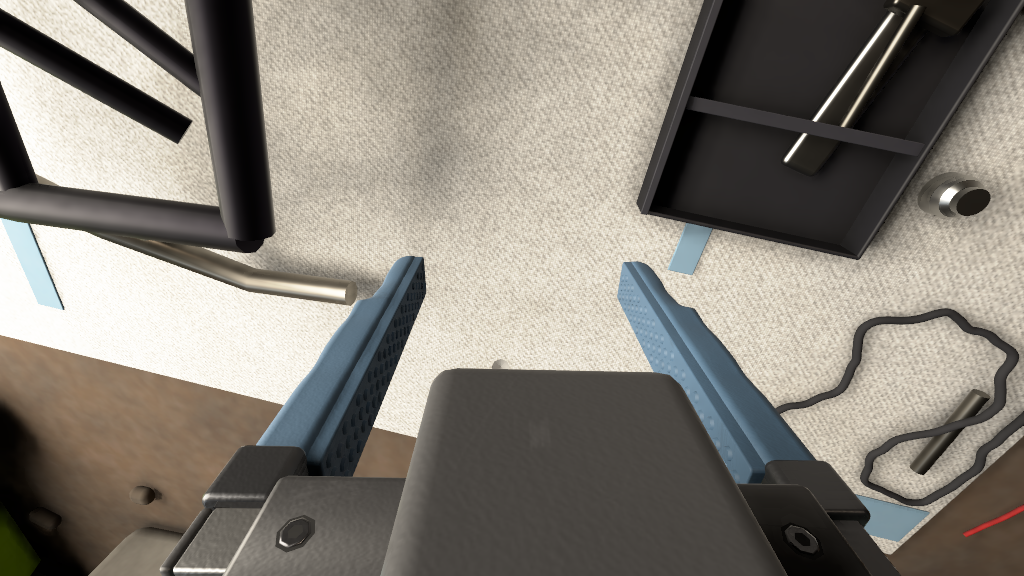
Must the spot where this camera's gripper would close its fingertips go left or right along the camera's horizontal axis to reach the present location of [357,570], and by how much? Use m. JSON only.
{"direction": "left", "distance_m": 0.023}

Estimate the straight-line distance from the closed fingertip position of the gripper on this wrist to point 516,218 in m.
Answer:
0.478

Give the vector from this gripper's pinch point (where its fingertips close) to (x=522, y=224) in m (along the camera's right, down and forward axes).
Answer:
(0.012, -0.096, 0.470)

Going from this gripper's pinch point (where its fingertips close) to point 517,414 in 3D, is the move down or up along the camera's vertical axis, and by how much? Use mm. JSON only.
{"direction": "down", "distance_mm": 18}

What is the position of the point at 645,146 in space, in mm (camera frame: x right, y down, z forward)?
(186, -197, 562)

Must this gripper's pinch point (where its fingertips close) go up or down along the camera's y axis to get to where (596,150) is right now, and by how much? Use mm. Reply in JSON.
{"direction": "up", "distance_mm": 191}

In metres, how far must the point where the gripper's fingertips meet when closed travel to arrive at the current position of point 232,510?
0.122

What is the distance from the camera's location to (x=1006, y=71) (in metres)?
0.471

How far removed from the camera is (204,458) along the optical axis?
1069 mm

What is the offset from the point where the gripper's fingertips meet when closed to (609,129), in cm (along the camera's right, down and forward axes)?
(13.1, -21.5, 39.0)

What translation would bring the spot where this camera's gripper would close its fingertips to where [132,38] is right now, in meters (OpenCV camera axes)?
(-0.354, -0.225, 0.203)

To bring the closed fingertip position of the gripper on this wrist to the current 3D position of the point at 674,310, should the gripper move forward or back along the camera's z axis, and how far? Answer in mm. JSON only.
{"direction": "back", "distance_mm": 41}

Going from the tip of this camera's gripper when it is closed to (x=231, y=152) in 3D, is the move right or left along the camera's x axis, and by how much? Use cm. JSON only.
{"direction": "left", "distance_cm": 28.8}

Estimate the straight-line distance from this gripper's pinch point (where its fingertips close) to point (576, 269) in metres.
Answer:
0.502

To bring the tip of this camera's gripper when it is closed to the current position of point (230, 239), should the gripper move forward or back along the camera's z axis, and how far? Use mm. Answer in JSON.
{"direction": "forward", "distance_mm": 285}

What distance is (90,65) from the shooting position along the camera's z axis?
0.372m

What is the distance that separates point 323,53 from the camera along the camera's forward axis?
1.858 ft

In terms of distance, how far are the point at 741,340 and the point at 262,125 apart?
0.741 meters

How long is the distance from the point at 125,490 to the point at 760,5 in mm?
1863

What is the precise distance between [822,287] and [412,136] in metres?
0.663
